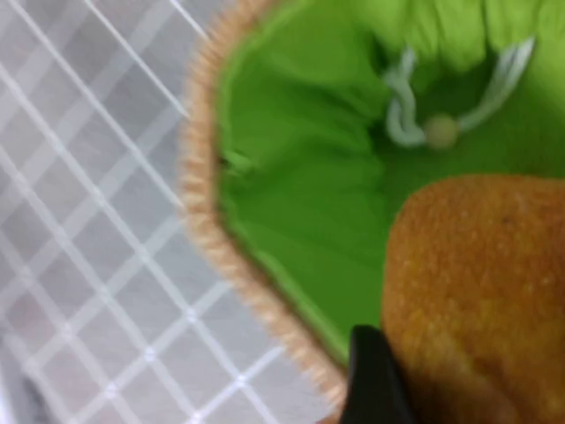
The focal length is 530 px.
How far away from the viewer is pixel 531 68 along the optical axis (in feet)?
0.765

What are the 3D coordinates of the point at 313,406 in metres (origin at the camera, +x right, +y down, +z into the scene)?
(0.022, 0.107, 0.302)

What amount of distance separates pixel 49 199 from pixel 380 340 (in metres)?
0.270

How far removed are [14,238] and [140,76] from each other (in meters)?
0.137

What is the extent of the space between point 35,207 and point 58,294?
5.7 cm

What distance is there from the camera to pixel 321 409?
0.986 feet

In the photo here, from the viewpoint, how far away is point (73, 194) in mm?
318

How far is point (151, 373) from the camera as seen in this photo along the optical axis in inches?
12.96

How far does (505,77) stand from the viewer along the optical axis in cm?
23.6

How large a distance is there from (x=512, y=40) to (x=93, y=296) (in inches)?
10.52

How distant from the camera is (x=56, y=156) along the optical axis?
1.034ft

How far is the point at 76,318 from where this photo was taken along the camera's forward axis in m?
0.337

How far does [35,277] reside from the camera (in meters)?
0.339

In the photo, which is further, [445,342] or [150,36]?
[150,36]

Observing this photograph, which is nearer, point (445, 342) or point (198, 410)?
point (445, 342)

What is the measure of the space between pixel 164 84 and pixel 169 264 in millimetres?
102

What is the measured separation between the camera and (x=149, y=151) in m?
0.297

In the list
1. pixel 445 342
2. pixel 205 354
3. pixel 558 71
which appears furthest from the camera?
pixel 205 354

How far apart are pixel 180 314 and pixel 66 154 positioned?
0.377 ft

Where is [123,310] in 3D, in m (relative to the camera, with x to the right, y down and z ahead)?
(-0.093, 0.056, 0.325)

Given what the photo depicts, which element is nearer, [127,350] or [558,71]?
[558,71]

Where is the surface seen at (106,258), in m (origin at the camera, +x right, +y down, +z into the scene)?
(-0.101, 0.024, 0.321)

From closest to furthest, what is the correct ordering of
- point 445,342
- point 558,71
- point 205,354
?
point 445,342 → point 558,71 → point 205,354
